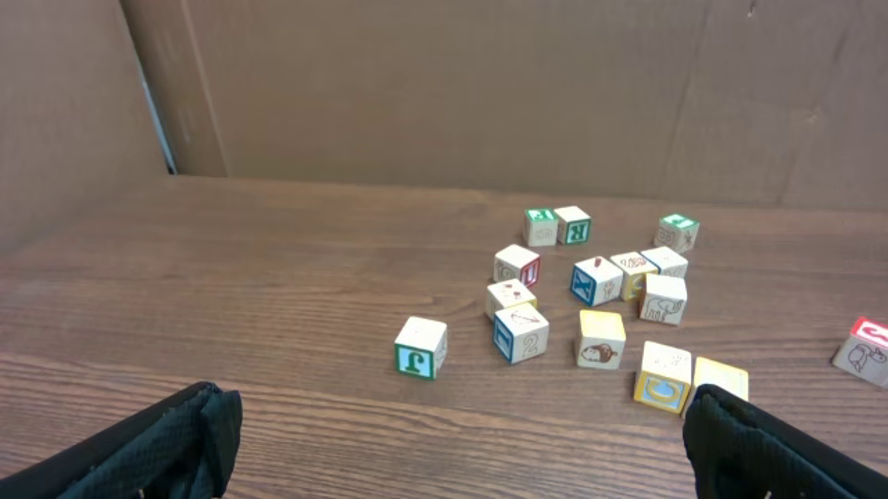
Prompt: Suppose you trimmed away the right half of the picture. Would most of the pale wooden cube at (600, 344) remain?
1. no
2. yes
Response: 1.

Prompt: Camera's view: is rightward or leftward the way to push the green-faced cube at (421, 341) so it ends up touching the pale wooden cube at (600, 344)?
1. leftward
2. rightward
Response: 2.

